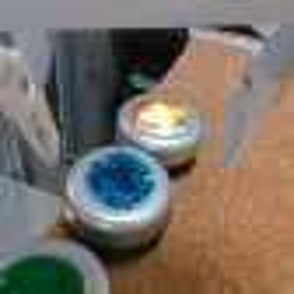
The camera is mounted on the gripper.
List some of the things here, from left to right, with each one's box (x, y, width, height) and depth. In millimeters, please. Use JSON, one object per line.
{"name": "green button", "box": [0, 256, 84, 38], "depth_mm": 181}
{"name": "blue button", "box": [88, 150, 66, 60], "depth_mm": 225}
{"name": "glowing orange button", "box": [133, 98, 56, 32], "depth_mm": 281}

